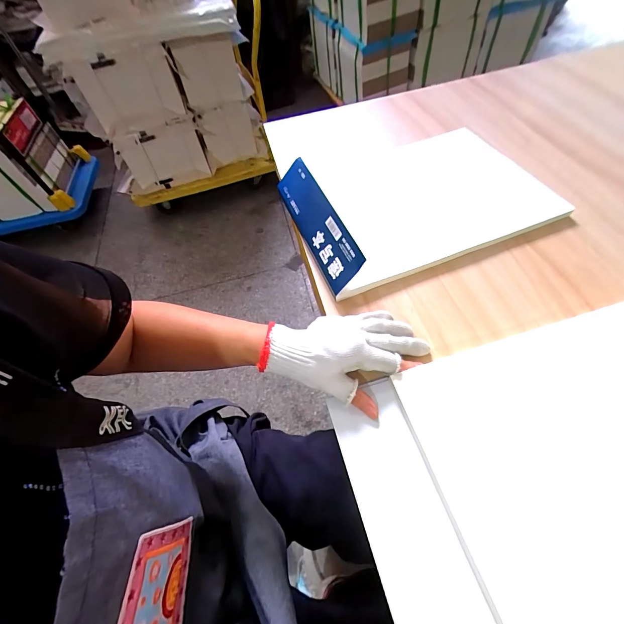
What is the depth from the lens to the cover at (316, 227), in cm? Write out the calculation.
Opposite edges: (290, 167), (351, 279)
Actual size across the view ≈ 18.9 cm
Apparent size = √((351 − 290)² + (279 − 167)²) = 128 px
Focal length ≈ 320 px
Distance = focal length × actual size ÷ apparent size = 320 × 18.9 ÷ 128 = 47.2 cm
